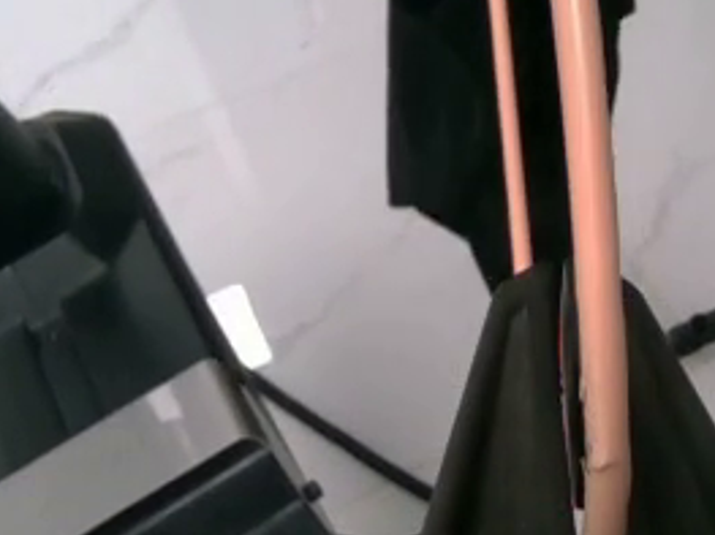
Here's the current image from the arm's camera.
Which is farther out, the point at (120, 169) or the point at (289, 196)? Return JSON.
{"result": "point at (289, 196)"}
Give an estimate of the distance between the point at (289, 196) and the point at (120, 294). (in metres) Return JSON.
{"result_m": 1.0}
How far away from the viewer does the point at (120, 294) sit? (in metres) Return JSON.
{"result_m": 0.5}
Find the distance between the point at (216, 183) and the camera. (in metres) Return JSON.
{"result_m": 1.5}
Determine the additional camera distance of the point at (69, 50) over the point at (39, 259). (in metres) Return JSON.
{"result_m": 1.3}
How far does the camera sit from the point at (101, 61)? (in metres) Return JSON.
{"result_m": 1.7}
